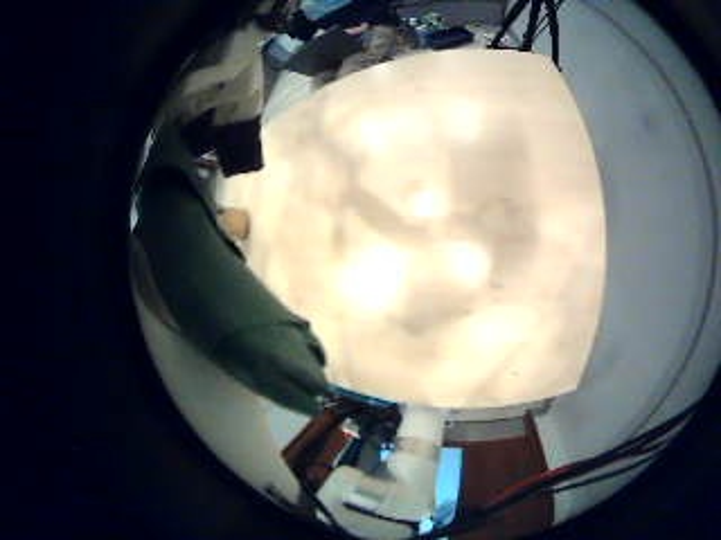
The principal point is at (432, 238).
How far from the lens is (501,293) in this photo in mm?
245

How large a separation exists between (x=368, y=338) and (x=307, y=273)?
184mm

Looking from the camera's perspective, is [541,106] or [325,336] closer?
[541,106]

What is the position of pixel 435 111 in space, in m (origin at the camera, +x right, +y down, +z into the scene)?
(0.004, -0.224, 0.256)

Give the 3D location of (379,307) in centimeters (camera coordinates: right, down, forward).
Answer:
(-9.4, 12.2, 27.5)

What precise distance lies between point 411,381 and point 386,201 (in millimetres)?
347

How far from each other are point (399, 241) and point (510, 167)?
212mm

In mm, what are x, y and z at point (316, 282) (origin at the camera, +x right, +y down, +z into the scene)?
(-239, 91, 296)

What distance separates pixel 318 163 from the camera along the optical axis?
29.2 cm

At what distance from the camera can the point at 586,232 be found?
0.222 metres

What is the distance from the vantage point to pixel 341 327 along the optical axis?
0.289m

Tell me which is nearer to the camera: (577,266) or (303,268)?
(577,266)

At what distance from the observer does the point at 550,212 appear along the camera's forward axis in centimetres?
23.2

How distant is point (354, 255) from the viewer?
0.921ft

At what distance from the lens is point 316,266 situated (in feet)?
0.967

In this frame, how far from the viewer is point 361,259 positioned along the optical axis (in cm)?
27.9

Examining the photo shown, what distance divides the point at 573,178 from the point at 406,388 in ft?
1.653

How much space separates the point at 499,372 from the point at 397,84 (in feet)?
1.952

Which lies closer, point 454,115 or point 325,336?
point 454,115

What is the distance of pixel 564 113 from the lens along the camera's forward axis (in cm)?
21.9

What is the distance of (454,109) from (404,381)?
1.717 feet
